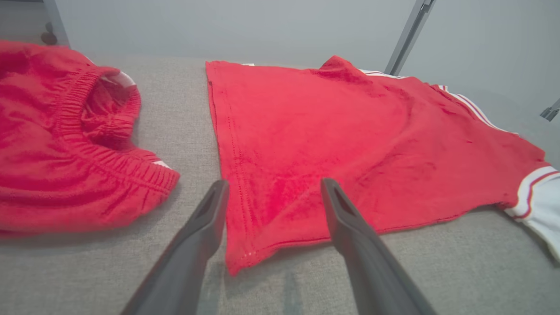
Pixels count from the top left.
measured depth of the spot at column 396, row 73: 31.7 in
camera-nearest of the spot at column 274, row 43 and the spot at column 476, row 114: The spot at column 476, row 114
the spot at column 385, row 6/the spot at column 164, row 228 closer to camera: The spot at column 164, row 228
depth of the spot at column 475, row 263: 7.1 in
